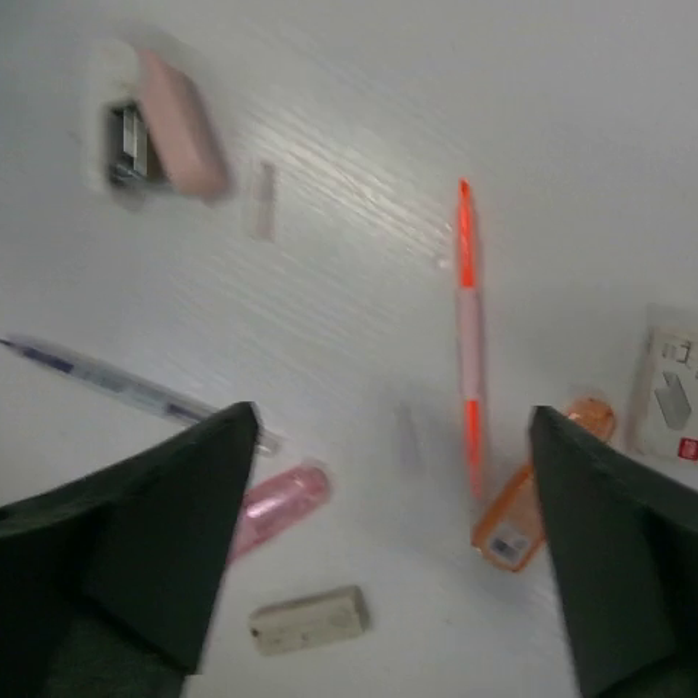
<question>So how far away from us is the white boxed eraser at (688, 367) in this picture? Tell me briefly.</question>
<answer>Around 226 millimeters.</answer>
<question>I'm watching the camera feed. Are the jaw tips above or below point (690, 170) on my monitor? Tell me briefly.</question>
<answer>The jaw tips appear below point (690, 170) in the camera image.</answer>
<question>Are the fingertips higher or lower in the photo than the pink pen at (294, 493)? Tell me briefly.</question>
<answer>In the photo, the fingertips appear higher than the pink pen at (294, 493).</answer>
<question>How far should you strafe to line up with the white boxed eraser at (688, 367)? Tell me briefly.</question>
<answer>Maybe 115 millimeters to the right.</answer>
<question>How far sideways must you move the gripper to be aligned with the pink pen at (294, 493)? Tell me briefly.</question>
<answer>50 millimeters to the left.</answer>
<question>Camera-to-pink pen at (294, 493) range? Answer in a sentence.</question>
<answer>The camera is 266 millimeters from the pink pen at (294, 493).</answer>
